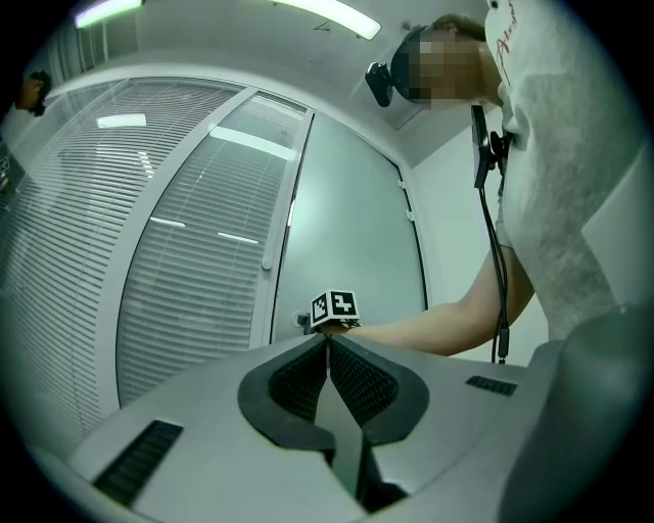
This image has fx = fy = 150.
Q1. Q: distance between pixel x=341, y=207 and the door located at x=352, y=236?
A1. Close to 14.5 cm.

